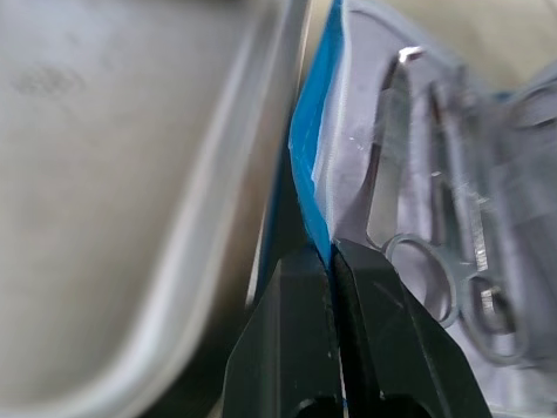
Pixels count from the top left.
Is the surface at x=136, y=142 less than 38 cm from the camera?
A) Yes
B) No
A

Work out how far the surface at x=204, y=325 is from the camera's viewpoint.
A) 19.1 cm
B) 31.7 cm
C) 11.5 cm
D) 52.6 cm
C

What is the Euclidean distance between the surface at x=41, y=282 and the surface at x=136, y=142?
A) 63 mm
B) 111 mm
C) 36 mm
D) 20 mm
A

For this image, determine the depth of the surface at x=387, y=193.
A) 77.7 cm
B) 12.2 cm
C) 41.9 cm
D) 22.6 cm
B

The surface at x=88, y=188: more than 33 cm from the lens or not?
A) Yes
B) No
B

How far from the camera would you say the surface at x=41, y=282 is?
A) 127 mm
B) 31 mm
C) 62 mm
A

